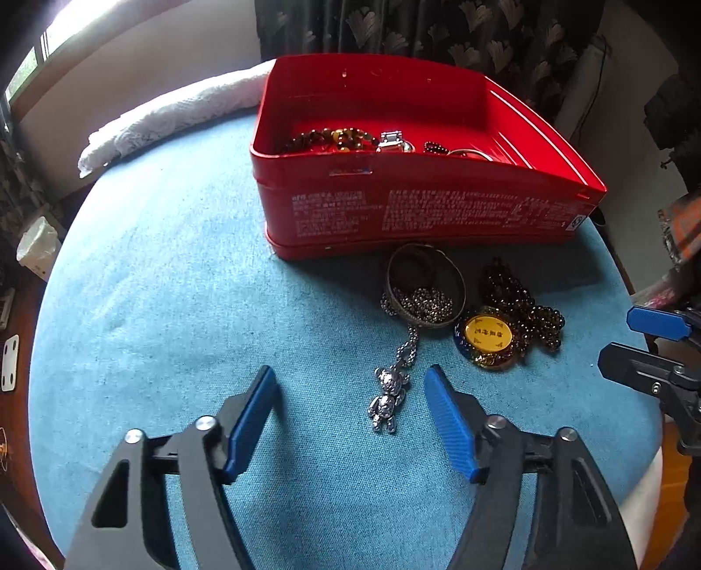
<question>Compute the depth of the red tin box at (421, 210) in camera coordinates.</question>
<answer>About 127 millimeters.</answer>
<question>Work out how far the bear pendant at (388, 397) is from the camera's viewpoint.</question>
<answer>Depth: 115 millimeters.</answer>
<question>Would you say the white towel at (175, 113) sits under 100 millimeters away from the camera? (Y/N)</question>
<answer>N</answer>
<question>farther from camera: the watch at (392, 142) or the blue cloth at (175, 272)?</question>
<answer>I'd go with the watch.</answer>
<question>distance camera the yellow medallion at (488, 336)</question>
<answer>Close to 127 millimeters.</answer>
<question>Can you tell how far the surface at (555, 305) is from the camera?</question>
<answer>147 millimeters, roughly.</answer>
<question>hey which is further back, the surface at (420, 172) or the surface at (359, 320)</question>
<answer>The surface at (359, 320) is more distant.</answer>
<question>what is distance of the surface at (565, 421) to the camera</question>
<answer>It's roughly 109 millimeters from the lens.</answer>
